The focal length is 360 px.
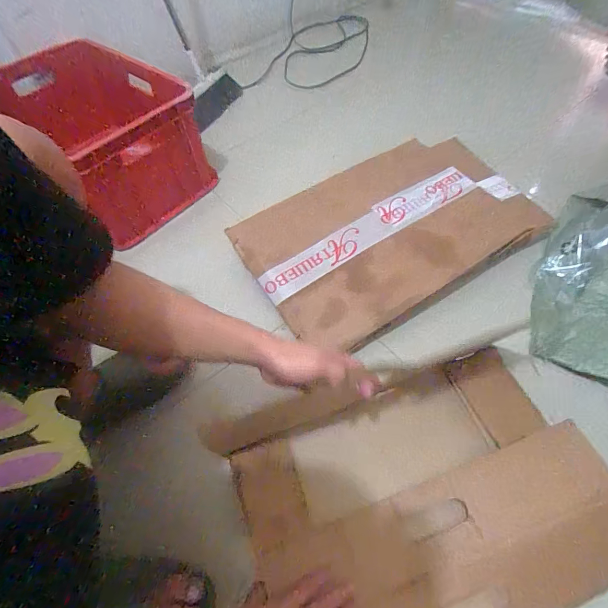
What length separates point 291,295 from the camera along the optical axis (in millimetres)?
749

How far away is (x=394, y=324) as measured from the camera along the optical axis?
71.4 cm

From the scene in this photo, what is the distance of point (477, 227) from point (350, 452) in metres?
0.545

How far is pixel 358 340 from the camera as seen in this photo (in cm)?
71.4

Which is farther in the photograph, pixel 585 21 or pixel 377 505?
pixel 585 21

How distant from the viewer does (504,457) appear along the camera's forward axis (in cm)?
56.5

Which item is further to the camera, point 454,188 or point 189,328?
point 454,188

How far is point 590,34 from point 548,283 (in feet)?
4.566

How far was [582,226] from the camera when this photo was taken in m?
0.777

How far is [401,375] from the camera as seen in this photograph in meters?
0.653

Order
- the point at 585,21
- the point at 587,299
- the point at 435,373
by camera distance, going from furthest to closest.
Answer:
1. the point at 585,21
2. the point at 587,299
3. the point at 435,373

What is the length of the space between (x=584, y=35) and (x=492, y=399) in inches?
67.74

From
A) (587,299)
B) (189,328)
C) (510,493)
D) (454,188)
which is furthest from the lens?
(454,188)

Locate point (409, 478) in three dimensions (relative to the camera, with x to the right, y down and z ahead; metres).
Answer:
(0.168, 0.278, 0.578)

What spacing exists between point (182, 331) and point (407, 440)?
409mm

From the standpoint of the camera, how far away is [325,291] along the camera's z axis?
743mm

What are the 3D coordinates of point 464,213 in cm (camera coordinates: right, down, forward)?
(36.0, -20.2, 81.6)

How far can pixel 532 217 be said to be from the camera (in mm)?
789

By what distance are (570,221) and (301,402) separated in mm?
734

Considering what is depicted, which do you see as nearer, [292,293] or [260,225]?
[292,293]

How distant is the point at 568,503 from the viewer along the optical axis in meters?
0.510

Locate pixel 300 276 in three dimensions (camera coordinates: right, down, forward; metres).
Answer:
(-0.008, -0.059, 0.762)

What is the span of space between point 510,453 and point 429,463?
12.3 cm
